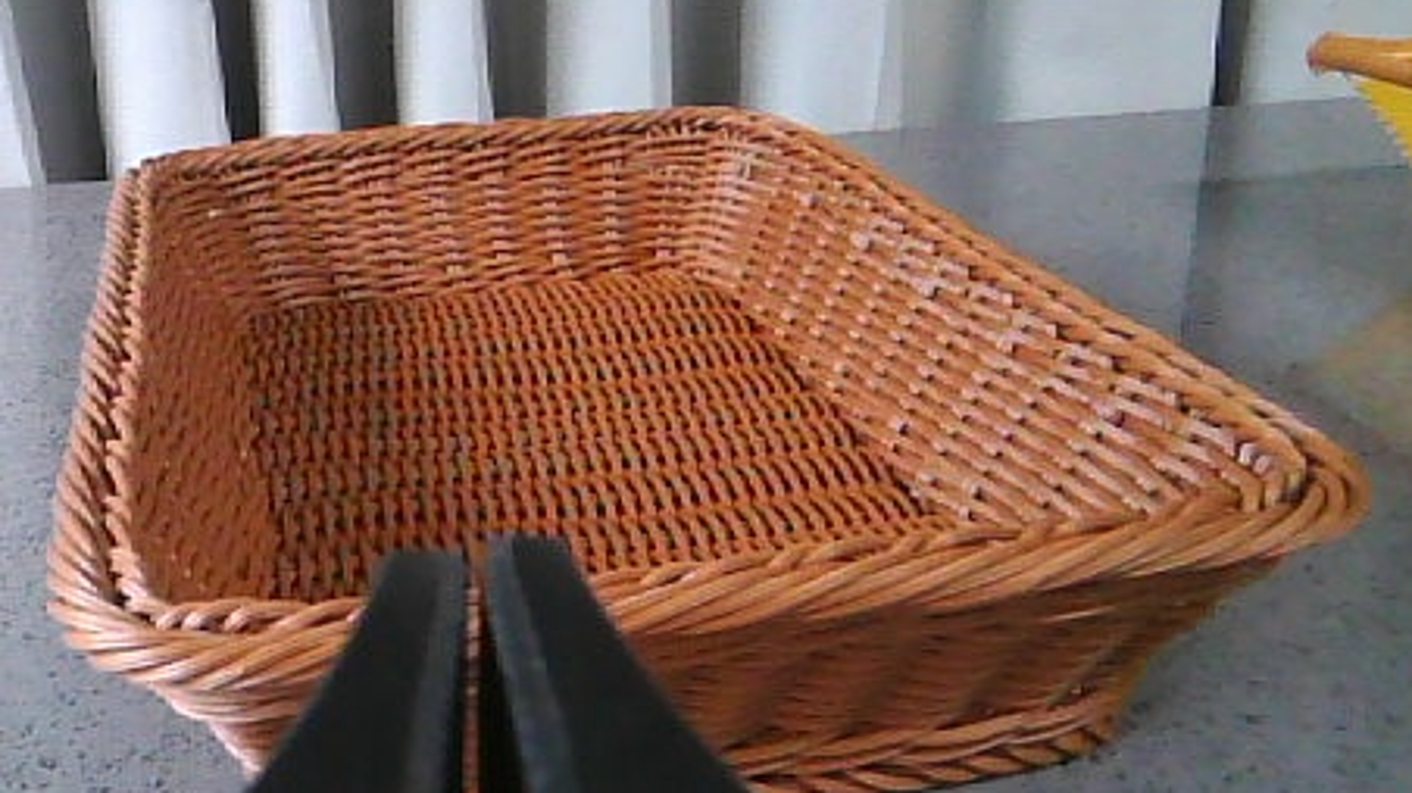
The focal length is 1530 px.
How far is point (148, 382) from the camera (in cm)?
35.4
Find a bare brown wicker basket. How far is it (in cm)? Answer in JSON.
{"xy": [1001, 488], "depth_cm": 36.8}
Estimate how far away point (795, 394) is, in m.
0.45
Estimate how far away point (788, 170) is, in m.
0.52
